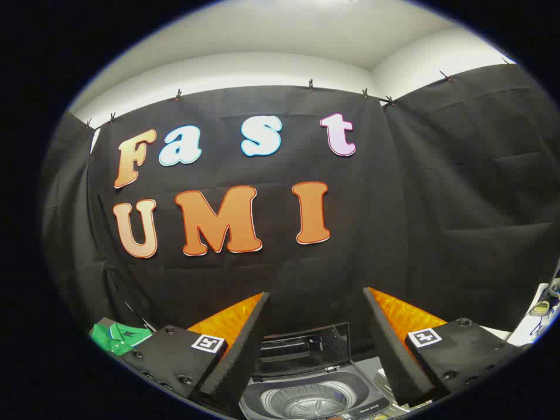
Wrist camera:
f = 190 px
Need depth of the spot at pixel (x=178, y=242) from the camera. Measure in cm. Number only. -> 77
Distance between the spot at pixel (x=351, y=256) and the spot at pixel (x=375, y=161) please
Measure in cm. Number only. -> 65
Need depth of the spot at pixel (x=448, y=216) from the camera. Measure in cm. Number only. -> 68
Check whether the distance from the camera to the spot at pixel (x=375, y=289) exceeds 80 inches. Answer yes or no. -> No
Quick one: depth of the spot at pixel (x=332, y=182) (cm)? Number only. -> 92
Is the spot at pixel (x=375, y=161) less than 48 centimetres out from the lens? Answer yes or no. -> No
